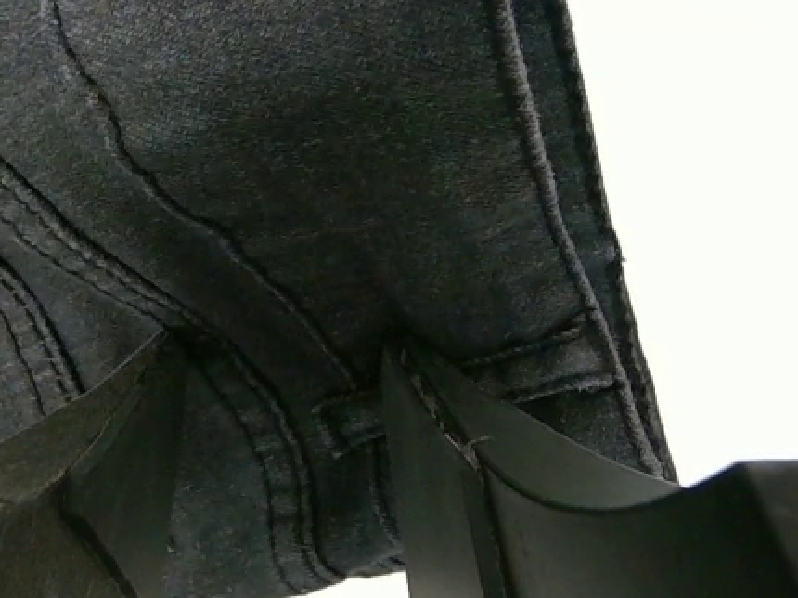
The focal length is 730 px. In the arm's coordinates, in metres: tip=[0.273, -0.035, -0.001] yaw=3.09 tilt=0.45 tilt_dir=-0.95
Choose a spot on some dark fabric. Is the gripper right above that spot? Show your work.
Dark fabric: pixel (238, 91)
Going straight down, the gripper lands at: (281, 346)
Error right in the picture ≈ -0.003 m
Error up in the picture ≈ 0.057 m
Picture right, in the arm's axes = (cos(yaw), sin(yaw)) = (cos(3.09), sin(3.09)) = (-0.999, 0.052)
Picture up, in the arm's axes = (-sin(yaw), cos(yaw)) = (-0.052, -0.999)
Move = error right × picture right + error up × picture up = -0.003 × (-0.999, 0.052) + 0.057 × (-0.052, -0.999) = (0.000, -0.057) m
Goal = tip + move = (0.273, -0.035) + (0.000, -0.057) = (0.273, -0.092) m
Length of the move = √(0.000² + (-0.057)²) = 0.057 m
Lined up (within 0.02 m)? 0.057 ≥ 0.02, so no
